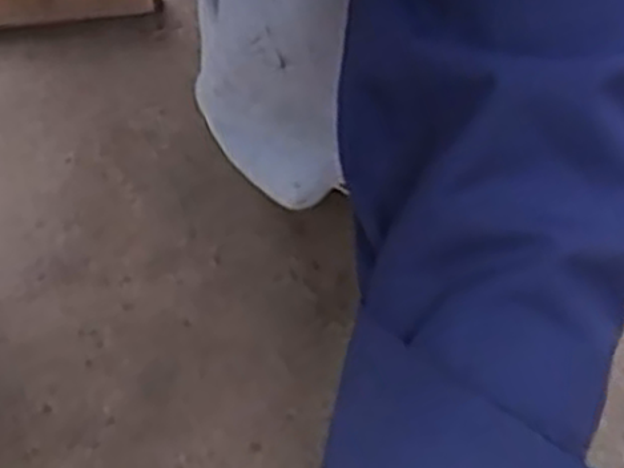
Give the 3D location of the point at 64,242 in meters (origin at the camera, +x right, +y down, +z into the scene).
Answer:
(-0.152, 0.003, 0.624)

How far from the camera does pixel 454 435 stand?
233 mm

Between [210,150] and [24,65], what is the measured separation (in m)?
0.157

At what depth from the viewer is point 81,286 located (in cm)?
61.0

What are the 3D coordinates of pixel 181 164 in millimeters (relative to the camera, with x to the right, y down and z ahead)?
(-84, -48, 636)

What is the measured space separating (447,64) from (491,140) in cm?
2.7

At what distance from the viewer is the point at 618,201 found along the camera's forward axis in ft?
0.816

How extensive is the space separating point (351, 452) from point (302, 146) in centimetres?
23.3

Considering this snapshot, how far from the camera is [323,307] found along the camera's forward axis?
0.583 m

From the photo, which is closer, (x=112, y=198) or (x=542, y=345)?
(x=542, y=345)

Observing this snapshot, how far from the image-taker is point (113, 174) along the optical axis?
25.35 inches

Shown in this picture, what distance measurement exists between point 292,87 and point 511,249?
0.198 metres

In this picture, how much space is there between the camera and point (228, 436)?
0.559 meters

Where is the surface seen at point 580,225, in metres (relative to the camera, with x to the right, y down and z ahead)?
(0.074, -0.002, 0.244)

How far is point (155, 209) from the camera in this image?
626 millimetres

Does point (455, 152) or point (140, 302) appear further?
point (140, 302)

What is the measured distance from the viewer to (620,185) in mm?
249

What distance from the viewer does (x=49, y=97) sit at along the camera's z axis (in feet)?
2.219

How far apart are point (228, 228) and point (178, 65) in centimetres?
13.8

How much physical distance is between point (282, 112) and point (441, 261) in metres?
0.205
